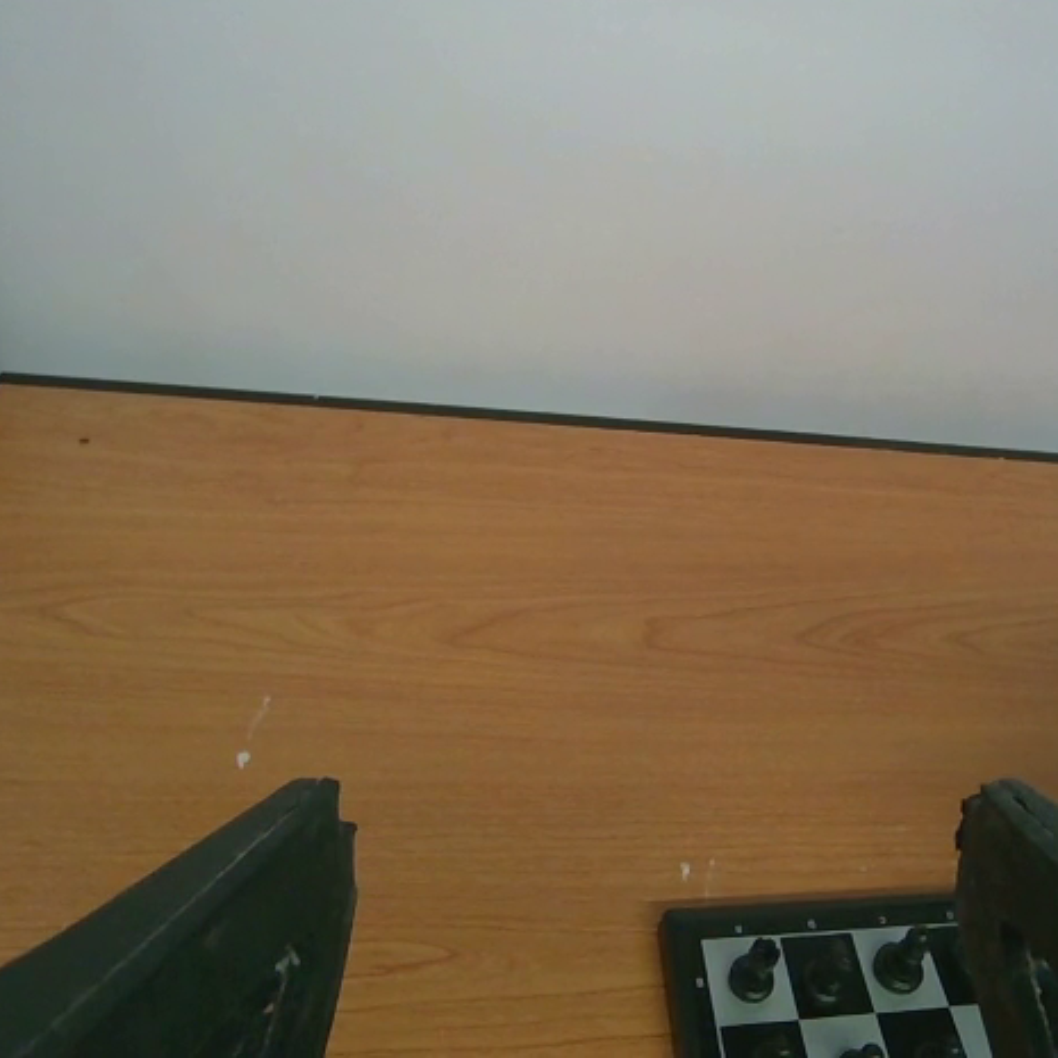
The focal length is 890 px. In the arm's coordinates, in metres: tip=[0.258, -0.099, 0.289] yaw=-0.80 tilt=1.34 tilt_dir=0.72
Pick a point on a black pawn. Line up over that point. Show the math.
Black pawn: pixel (751, 972)
Going straight down, the gripper lands: below the picture
Offset right in the picture ~ 0.082 m
Offset up in the picture ~ 0.107 m
Picture right, in the arm's axes = (cos(yaw), sin(yaw)) = (cos(-0.80), sin(-0.80)) = (0.697, -0.717)
Picture up, in the arm's axes = (-sin(yaw), cos(yaw)) = (0.717, 0.697)
Move = offset right * picture right + offset up * picture up = 0.082 * (0.697, -0.717) + 0.107 * (0.717, 0.697) = (0.134, 0.016) m
Goal = tip + move = (0.258, -0.099) + (0.134, 0.016) = (0.392, -0.083) m
Length of the move = sqrt(0.134**2 + 0.016**2) = 0.135 m
Lined up before moving (within 0.02 m)? 0.135 >= 0.02, so no
